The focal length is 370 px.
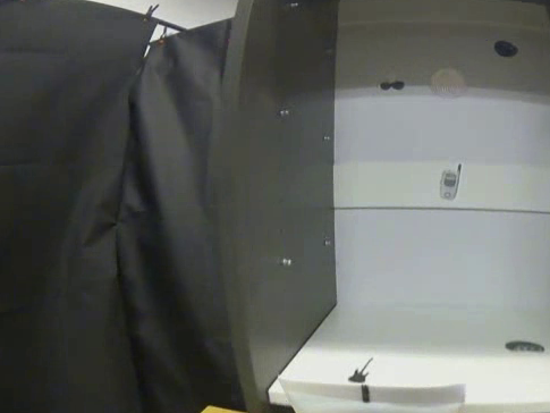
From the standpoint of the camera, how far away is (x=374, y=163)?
53.3 centimetres

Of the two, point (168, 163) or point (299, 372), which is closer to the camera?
point (299, 372)

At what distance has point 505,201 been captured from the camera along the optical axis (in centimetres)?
45.7

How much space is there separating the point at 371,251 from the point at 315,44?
35.3cm

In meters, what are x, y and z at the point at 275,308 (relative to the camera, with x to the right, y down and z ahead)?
(-0.002, 0.105, 0.330)

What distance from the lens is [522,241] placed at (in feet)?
1.455

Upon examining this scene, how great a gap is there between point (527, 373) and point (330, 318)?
0.905 ft

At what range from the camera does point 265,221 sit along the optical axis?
12.93 inches

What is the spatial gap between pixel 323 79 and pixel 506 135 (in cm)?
27.7

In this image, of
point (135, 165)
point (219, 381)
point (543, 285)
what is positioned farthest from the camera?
point (135, 165)

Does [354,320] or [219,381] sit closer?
[354,320]

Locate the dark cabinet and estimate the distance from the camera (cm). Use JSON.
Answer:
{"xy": [256, 169], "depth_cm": 31.6}

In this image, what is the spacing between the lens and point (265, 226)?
1.074 ft

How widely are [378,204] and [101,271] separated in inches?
29.00

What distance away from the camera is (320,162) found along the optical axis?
0.490 metres

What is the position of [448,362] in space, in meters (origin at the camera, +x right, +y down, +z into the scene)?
(0.166, 0.172, 0.302)

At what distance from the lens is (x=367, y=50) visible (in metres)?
0.550

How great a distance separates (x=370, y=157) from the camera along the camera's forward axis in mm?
536
